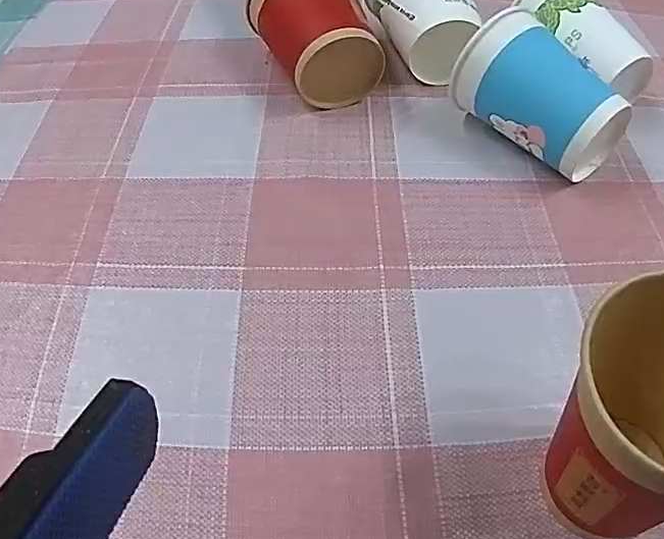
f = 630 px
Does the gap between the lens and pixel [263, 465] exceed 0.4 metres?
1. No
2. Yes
1. No

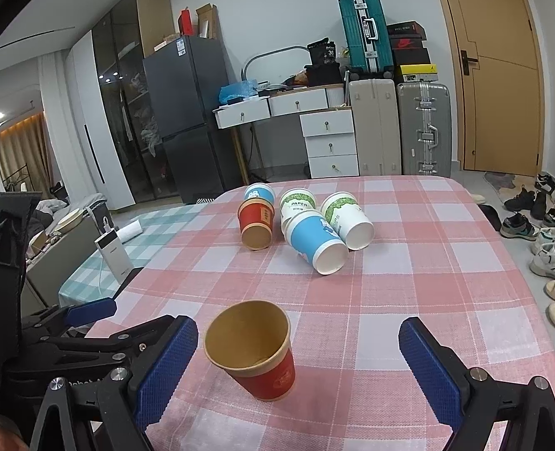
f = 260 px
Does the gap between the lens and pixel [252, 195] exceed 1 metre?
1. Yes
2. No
2. No

